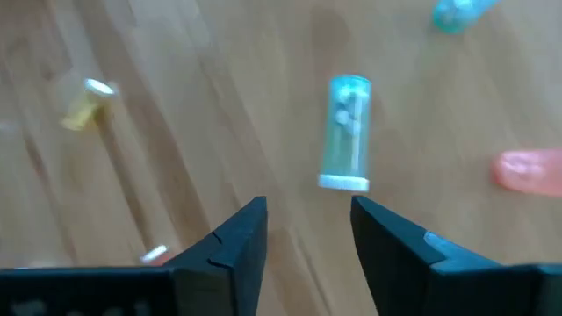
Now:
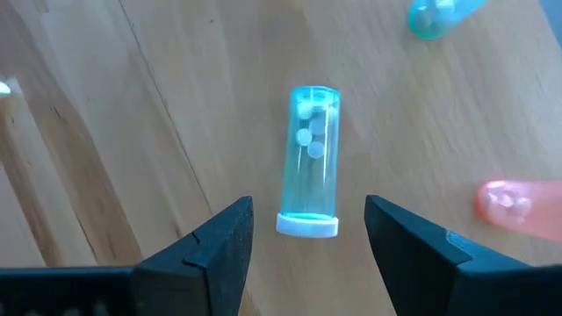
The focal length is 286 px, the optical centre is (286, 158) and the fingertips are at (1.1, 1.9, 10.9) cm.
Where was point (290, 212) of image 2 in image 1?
[330, 173]
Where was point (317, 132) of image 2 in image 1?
[352, 113]
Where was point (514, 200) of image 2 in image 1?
[527, 167]
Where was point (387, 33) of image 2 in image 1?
[414, 30]
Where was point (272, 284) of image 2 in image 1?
[318, 228]
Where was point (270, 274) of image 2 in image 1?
[316, 220]
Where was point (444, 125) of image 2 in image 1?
[464, 105]
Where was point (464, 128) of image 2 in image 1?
[482, 107]
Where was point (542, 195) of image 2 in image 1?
[553, 162]
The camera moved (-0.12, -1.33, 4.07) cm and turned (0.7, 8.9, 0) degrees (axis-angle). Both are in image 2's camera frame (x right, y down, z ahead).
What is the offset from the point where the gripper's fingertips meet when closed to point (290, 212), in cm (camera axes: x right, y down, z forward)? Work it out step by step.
Same point in image 1: (330, 173)
Lens distortion: small
With the camera's turn undone = (330, 173) rotated by (-0.7, -8.9, 0) degrees = (285, 176)
Shift in y = 176 - 212 = -36 px
Pixels from centre = 176 - 158 = 18 px
Depth = (focal length * move down - pixels from centre * move ahead) / shift = (286 * (-1.33) - 18 * 4.07) / (-36) = (-380.38 - 73.26) / (-36) = -453.64 / (-36) = 12.6 cm
Right of the camera = (x - centre x) * depth / focal length = (290 - 286) * 12.6 / 286 = 0.2 cm
Down from the camera = (y - centre y) * depth / focal length = (212 - 158) * 12.6 / 286 = 2.4 cm
From the fingertips = (right, down, depth) - fingertips = (0.2, 2.4, 12.6) - (1.1, 1.9, 10.9) = (-0.9, 0.5, 1.7) cm
Between the fingers? maybe
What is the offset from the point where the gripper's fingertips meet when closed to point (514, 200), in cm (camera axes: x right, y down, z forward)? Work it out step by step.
Same point in image 1: (527, 167)
Lens distortion: small
With the camera's turn undone = (527, 167) rotated by (-0.7, -8.9, 0) degrees = (459, 169)
Shift in x = 459 - 514 = -55 px
Pixels from centre = 459 - 286 = 173 px
Depth = (focal length * move right - pixels from centre * move ahead) / shift = (286 * (-0.12) - 173 * 4.07) / (-55) = (-34.32 - 704.11) / (-55) = -738.43 / (-55) = 13.4 cm
Right of the camera = (x - centre x) * depth / focal length = (514 - 286) * 13.4 / 286 = 10.7 cm
Down from the camera = (y - centre y) * depth / focal length = (200 - 158) * 13.4 / 286 = 2.0 cm
From the fingertips = (right, down, depth) - fingertips = (10.7, 2.0, 13.4) - (1.1, 1.9, 10.9) = (9.6, 0.1, 2.5) cm
Between the fingers? no
